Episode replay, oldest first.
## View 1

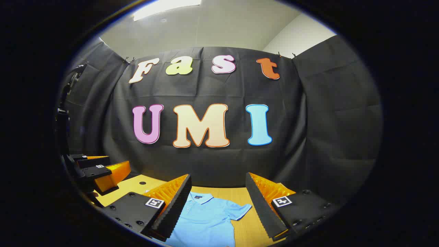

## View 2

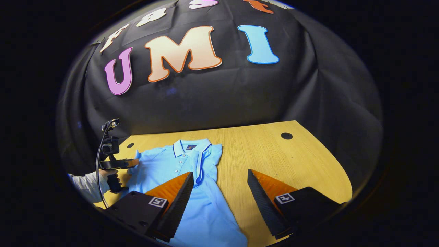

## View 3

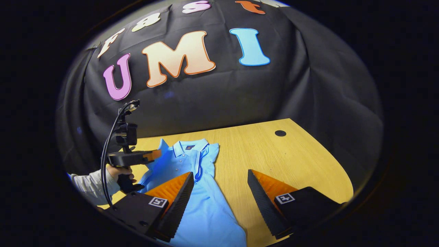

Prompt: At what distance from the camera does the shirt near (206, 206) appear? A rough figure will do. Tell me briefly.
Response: The depth is 21 cm.

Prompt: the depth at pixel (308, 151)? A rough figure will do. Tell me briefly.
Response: That's 31 cm.

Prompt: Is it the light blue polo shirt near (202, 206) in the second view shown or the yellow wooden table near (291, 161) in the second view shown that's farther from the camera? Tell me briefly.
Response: It's the yellow wooden table.

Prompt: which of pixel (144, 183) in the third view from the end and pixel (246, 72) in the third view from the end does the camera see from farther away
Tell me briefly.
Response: The farther one is pixel (246, 72) in the third view from the end.

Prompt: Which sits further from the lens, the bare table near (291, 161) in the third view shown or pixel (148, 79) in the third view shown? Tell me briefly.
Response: Pixel (148, 79) in the third view shown is more distant.

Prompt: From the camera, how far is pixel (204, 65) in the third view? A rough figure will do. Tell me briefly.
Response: 44 cm, roughly.

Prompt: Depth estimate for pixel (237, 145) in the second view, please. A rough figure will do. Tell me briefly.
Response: Pixel (237, 145) in the second view sits about 43 cm away.

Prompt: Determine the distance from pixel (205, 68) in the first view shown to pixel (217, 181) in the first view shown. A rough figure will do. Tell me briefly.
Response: 96 cm or so.

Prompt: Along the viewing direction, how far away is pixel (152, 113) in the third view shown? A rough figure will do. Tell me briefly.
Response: Pixel (152, 113) in the third view shown sits about 53 cm away.

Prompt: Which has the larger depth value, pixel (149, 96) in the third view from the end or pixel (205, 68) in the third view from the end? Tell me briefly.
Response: Pixel (205, 68) in the third view from the end is farther.

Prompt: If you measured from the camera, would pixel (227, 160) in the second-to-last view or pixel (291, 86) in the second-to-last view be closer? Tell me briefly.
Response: Looks like pixel (227, 160) in the second-to-last view.

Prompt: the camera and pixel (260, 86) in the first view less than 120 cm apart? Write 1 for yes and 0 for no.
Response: 1

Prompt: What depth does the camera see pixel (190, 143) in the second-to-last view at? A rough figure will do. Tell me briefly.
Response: Its depth is about 48 cm.

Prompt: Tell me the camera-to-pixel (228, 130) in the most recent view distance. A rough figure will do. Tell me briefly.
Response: Depth: 57 cm.

